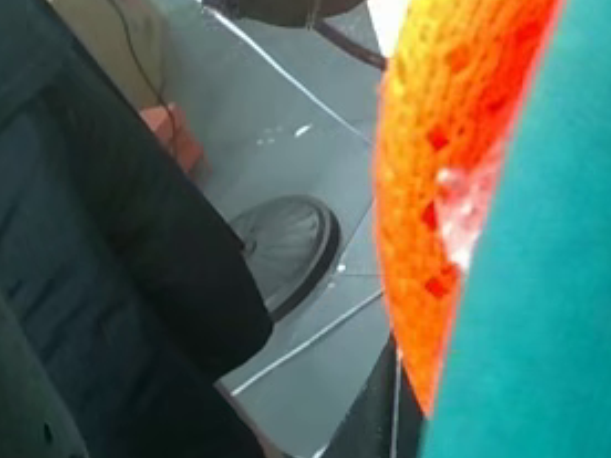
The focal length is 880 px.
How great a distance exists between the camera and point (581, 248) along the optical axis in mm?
49

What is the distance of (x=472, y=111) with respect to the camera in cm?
6.3

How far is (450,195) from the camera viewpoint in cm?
6.5

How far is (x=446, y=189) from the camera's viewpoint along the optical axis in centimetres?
6.5

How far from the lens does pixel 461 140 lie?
0.210 ft
